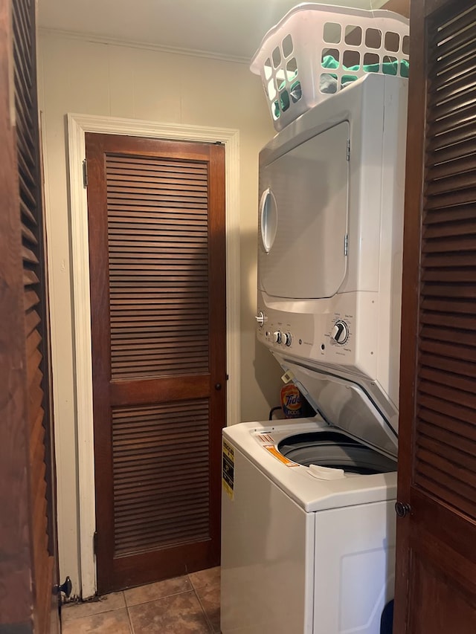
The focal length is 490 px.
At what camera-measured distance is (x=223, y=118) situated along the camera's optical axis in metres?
2.25

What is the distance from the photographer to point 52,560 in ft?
3.43

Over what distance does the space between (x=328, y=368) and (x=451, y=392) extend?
17.1 inches

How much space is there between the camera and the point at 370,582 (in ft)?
4.21

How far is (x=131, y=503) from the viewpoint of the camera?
224 cm

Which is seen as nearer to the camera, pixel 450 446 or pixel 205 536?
pixel 450 446

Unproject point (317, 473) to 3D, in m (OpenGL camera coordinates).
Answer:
(0.23, -0.44, -1.37)

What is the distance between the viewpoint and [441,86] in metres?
0.96

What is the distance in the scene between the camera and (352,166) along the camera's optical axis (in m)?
1.19

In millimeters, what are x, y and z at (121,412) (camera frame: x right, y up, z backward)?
(-527, -431, -2199)

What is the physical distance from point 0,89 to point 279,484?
45.0 inches

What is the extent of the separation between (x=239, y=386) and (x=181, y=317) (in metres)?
0.45

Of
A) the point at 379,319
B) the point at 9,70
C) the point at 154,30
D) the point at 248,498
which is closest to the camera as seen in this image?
the point at 9,70

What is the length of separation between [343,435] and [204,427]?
80cm

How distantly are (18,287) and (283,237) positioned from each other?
1077 millimetres

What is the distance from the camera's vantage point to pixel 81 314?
209 cm

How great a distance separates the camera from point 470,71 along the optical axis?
891 millimetres

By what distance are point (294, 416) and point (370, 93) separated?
1.49 metres

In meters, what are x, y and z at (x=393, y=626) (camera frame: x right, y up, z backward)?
(0.38, -0.76, -1.20)

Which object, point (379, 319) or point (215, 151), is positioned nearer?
point (379, 319)

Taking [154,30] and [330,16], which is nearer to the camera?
[330,16]

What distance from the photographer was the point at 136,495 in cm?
225

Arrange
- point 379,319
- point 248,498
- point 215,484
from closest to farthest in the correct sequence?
point 379,319, point 248,498, point 215,484
